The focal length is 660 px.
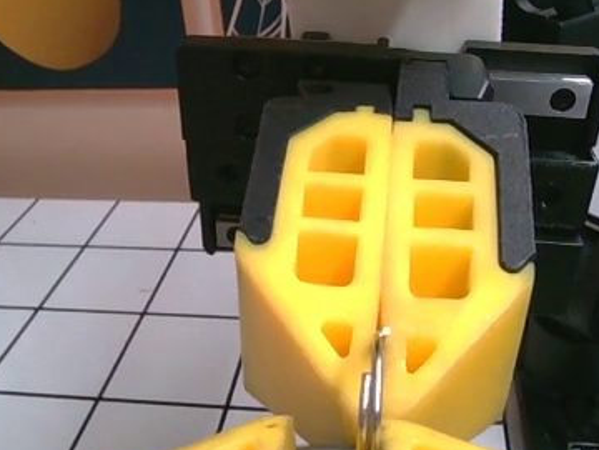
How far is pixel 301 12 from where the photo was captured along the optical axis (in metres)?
0.158

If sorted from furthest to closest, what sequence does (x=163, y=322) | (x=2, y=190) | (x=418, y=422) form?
(x=2, y=190) > (x=163, y=322) > (x=418, y=422)

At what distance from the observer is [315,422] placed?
0.342 ft

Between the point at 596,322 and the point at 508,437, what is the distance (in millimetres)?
113

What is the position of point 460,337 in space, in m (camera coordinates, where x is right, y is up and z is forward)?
(0.025, -0.017, 0.100)

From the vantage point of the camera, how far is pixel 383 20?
0.510 feet

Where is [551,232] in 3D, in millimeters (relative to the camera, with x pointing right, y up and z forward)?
(64, -2, 165)

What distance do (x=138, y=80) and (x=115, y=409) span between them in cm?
40.2

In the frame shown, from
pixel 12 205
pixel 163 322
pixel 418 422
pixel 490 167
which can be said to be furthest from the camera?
pixel 12 205

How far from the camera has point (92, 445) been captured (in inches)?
18.37

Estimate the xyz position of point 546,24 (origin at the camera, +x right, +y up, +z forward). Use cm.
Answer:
(9.2, 7.4, 23.9)

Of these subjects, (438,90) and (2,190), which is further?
(2,190)

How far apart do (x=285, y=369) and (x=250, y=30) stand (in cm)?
64.5

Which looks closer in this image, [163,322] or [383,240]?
[383,240]

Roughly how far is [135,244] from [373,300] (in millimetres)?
606

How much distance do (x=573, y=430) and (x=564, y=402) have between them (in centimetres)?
2.0

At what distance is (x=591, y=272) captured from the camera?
37.8 cm

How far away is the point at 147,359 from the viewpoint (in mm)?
536

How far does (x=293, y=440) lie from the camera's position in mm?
90

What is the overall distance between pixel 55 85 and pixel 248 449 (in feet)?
2.531

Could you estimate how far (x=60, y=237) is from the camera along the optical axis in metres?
0.702

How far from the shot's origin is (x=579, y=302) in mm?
385

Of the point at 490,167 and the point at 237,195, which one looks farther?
the point at 237,195
